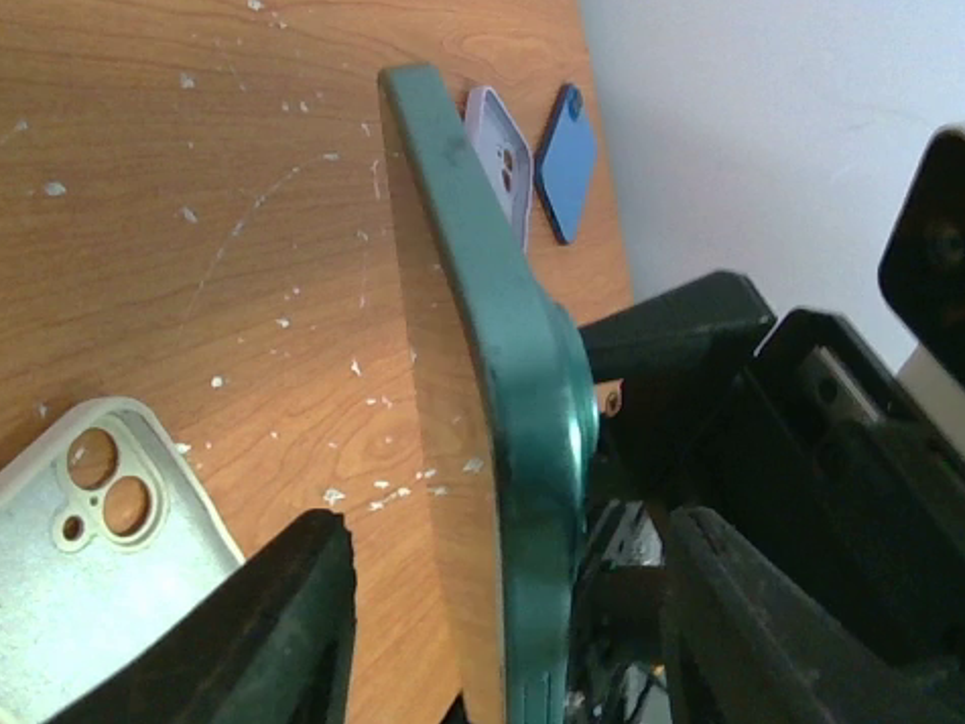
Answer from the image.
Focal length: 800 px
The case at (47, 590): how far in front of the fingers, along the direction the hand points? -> 2.8 in.
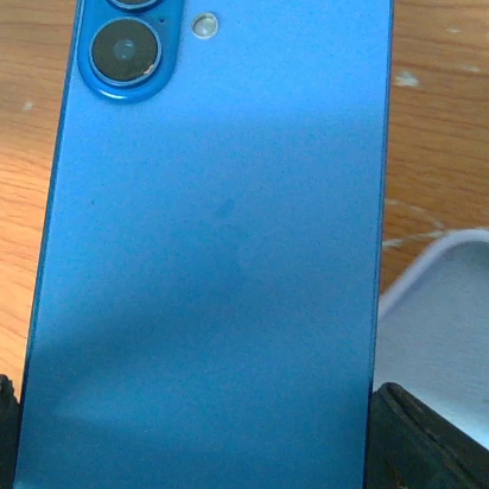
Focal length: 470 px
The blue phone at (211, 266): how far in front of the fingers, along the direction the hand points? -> 0.4 in.
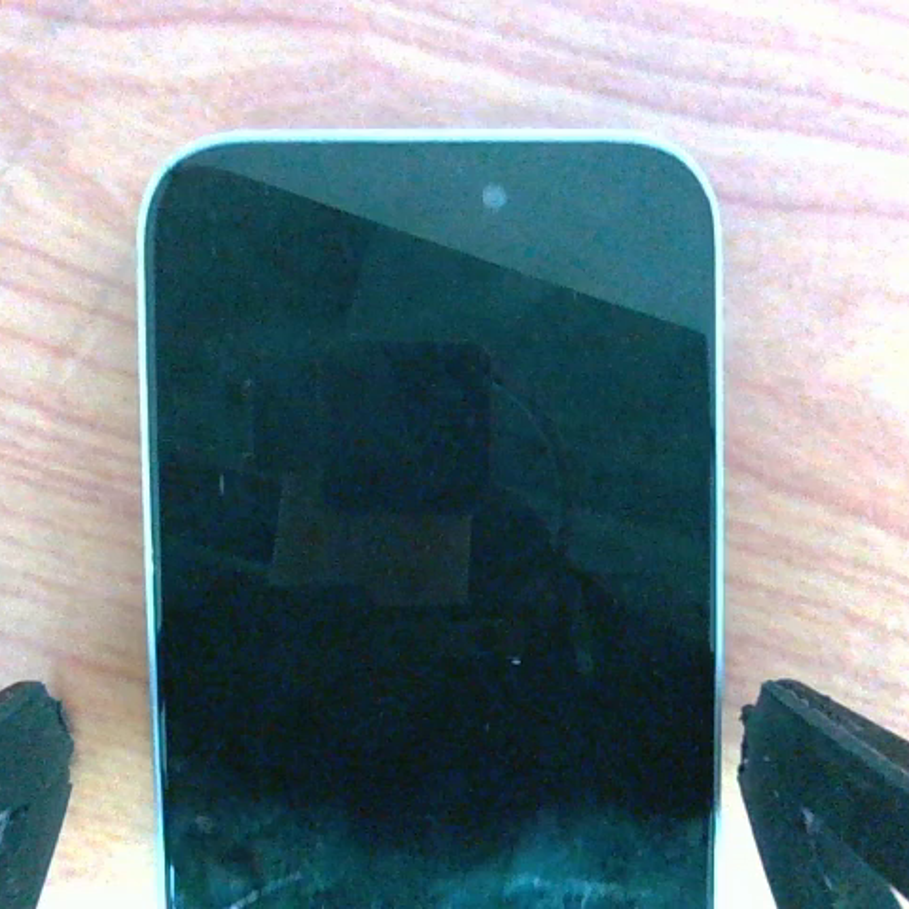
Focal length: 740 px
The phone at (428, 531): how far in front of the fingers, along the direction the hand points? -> 0.3 in.
